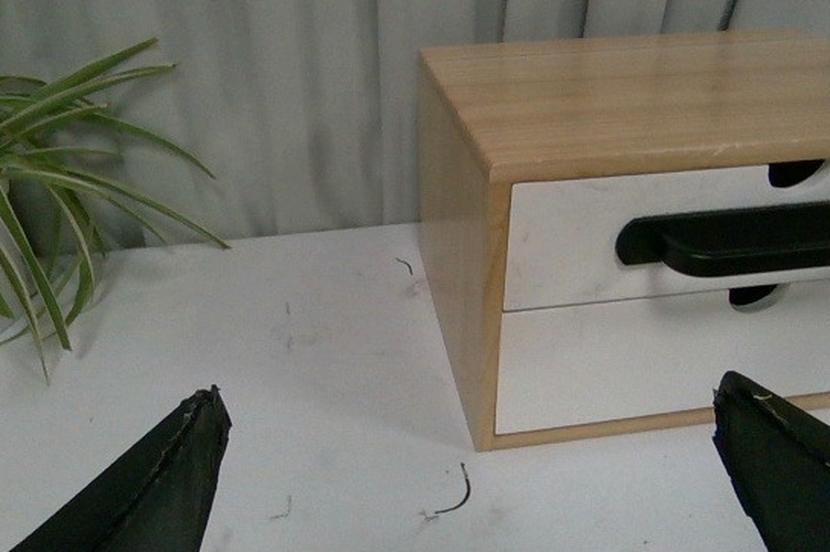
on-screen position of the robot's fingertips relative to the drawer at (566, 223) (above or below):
Below
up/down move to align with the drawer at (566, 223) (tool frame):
Down by 7.3cm
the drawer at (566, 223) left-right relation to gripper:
Right
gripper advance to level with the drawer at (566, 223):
19.6cm
